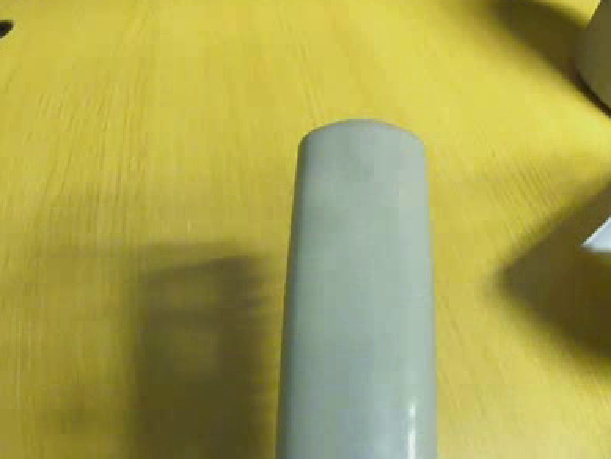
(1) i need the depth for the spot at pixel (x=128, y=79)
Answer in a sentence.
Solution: In this image, the depth of the spot at pixel (x=128, y=79) is roughly 25.7 centimetres.
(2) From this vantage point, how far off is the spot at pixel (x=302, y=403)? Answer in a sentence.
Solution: The distance between the camera and the spot at pixel (x=302, y=403) comes out to 10.6 centimetres.
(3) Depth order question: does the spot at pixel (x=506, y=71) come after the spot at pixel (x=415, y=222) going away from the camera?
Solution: Yep
